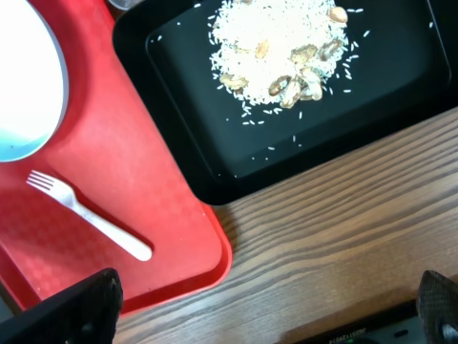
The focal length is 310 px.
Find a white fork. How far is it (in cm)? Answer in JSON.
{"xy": [41, 182], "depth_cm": 34.9}
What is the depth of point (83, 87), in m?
0.316
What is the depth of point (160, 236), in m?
0.356
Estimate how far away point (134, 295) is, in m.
0.386
